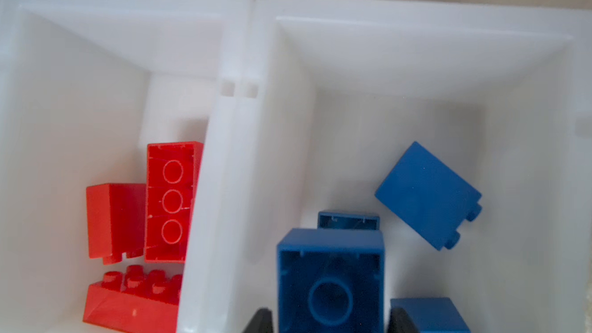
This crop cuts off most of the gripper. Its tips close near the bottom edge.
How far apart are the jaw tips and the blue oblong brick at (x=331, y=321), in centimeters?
1.2 cm
